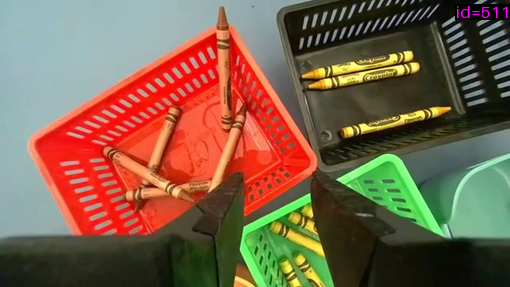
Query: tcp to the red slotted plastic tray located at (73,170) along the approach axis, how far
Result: 6.3 cm.
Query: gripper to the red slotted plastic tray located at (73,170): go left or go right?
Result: Left.
